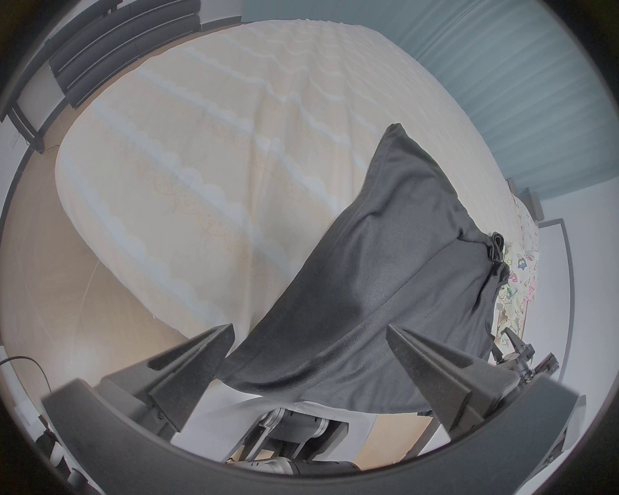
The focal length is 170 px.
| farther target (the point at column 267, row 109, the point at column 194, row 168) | The point at column 267, row 109. |
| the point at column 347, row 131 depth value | 18.0 cm. |
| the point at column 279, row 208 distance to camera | 14.1 cm. |
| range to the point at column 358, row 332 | 14.4 cm. |
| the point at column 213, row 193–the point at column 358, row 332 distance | 17.9 cm. |
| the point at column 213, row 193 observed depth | 12.5 cm. |
